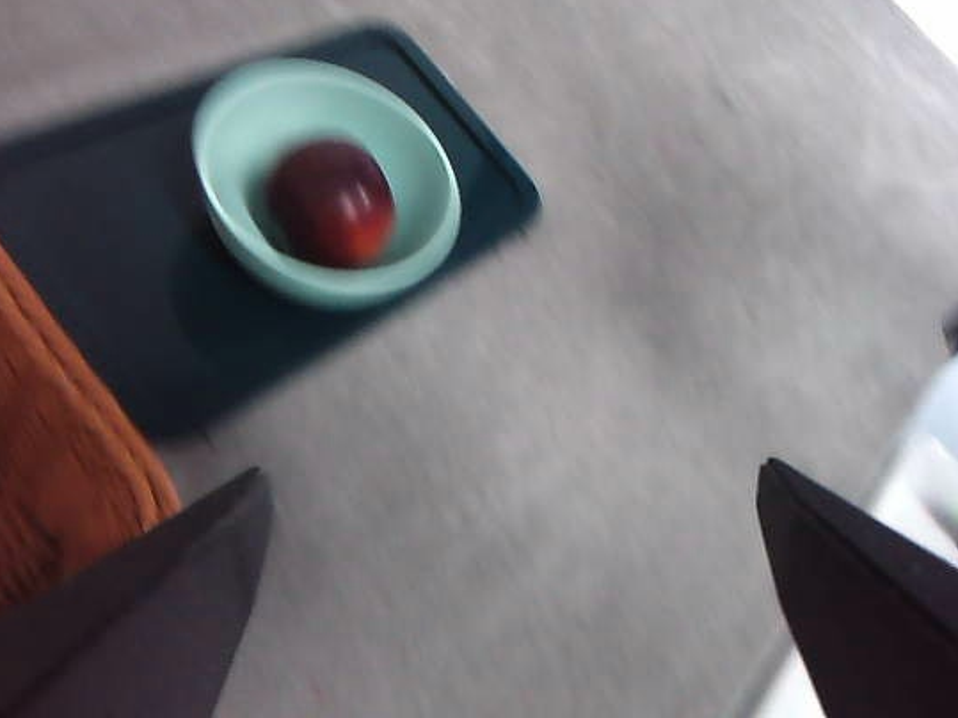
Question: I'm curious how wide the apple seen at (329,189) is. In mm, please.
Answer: approx. 54 mm

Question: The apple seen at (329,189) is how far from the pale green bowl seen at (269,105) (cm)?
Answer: approx. 6.7 cm

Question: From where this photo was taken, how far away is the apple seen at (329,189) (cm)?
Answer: approx. 37.4 cm

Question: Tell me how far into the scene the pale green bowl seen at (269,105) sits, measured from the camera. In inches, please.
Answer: approx. 16.0 in

